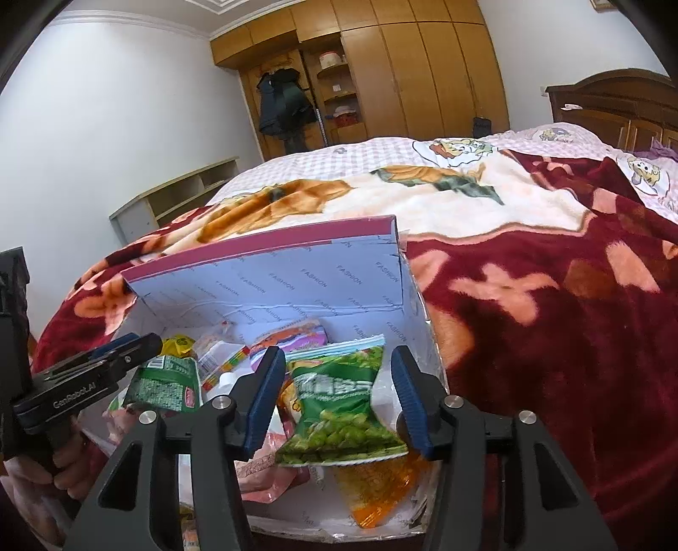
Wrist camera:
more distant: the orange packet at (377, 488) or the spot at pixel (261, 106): The spot at pixel (261, 106)
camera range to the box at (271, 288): 20.4 cm
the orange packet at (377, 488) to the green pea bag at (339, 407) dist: 5.1 cm
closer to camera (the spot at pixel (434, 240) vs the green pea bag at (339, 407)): The green pea bag at (339, 407)
